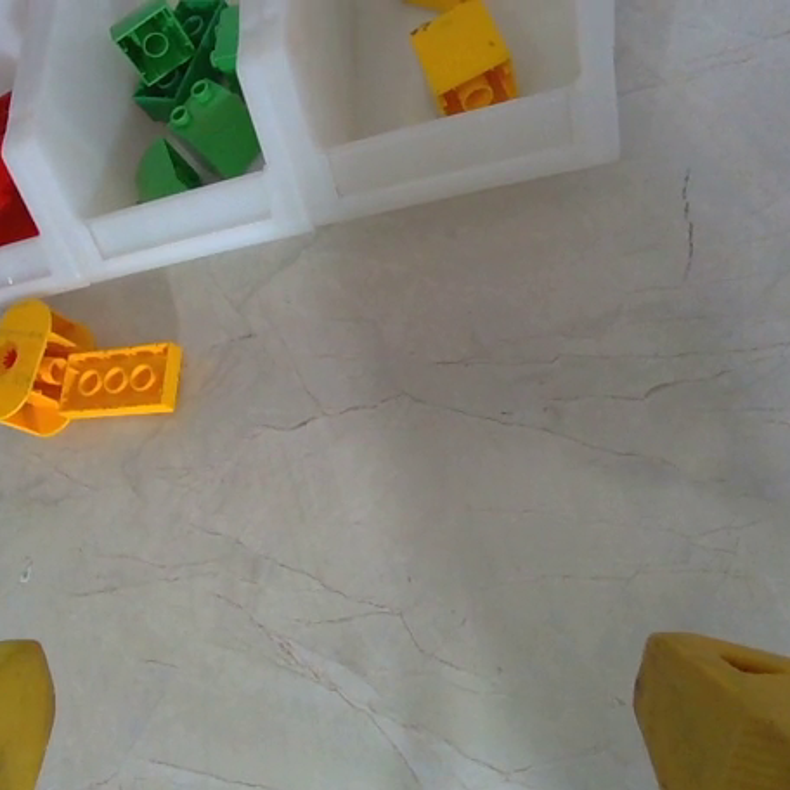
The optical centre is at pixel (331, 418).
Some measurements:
What would the coordinates of the orange legos be in the camera's reference frame (x right, y down, z forward), in inches? (-4.9, -0.9, 13.4)
